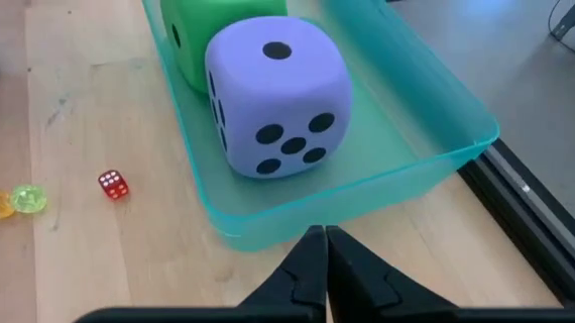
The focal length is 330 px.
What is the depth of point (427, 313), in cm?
4.1
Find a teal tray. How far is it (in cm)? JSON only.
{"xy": [423, 126], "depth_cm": 27.5}
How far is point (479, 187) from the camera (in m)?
0.247
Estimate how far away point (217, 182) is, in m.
0.233
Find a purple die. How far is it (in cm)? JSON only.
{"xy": [276, 72], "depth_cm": 17.7}
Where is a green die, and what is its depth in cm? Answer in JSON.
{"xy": [196, 18], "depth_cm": 20.7}
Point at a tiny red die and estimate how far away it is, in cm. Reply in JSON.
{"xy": [113, 185], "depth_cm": 21.2}
